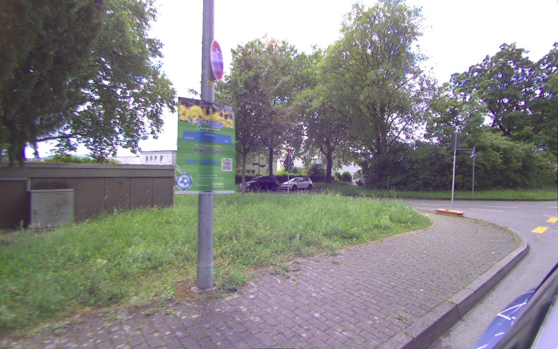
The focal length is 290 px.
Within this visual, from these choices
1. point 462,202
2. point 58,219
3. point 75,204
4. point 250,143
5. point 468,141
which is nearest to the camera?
point 58,219

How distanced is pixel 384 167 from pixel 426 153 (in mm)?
5285

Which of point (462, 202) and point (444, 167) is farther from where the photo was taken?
point (444, 167)

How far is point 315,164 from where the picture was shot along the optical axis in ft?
166

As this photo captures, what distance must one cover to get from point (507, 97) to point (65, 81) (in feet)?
114

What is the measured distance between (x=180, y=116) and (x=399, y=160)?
2477 centimetres

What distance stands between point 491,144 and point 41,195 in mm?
26604

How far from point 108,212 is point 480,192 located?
21.8m

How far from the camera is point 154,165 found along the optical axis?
1972 inches

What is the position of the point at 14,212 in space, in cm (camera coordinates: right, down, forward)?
(-601, 92, 664)

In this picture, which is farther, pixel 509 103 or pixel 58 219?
pixel 509 103

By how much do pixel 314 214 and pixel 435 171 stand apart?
739 inches

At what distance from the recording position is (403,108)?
69.9 feet

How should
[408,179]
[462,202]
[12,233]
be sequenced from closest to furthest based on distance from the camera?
[12,233]
[462,202]
[408,179]

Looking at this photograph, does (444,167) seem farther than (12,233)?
Yes

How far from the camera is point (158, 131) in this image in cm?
2625

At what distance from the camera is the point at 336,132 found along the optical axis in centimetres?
2667

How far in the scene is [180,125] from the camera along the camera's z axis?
3046mm

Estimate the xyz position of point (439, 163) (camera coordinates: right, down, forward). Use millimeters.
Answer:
(12344, -560, 21621)

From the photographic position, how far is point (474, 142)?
19.2 meters

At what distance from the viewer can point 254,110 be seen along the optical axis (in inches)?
514

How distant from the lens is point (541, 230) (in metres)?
8.20

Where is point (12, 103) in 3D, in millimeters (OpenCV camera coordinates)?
(-4910, -1214, 5386)
